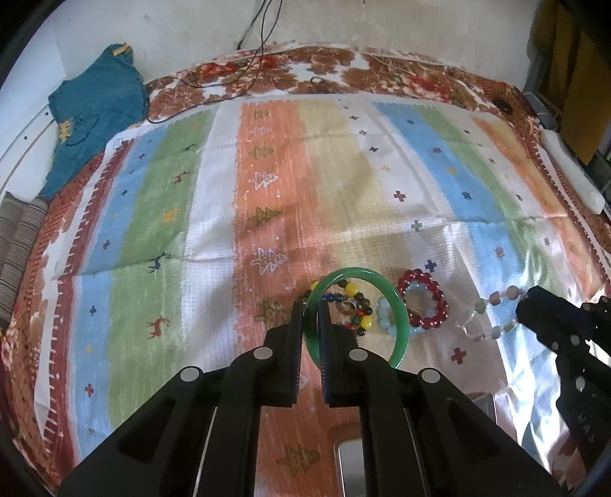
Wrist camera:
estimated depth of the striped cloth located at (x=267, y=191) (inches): 12.4
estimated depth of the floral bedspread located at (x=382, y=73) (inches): 21.7
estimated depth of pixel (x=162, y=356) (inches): 7.8
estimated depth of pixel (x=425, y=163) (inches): 14.0
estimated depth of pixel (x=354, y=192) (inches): 12.3
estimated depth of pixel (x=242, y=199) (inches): 12.1
